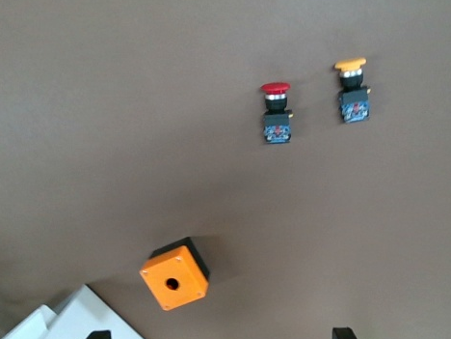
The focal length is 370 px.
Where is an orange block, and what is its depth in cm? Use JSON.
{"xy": [174, 272], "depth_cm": 55.1}
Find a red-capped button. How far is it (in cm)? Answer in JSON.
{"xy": [276, 87], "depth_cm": 48.6}
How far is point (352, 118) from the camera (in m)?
0.491
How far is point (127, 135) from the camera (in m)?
0.546
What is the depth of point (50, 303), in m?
0.663
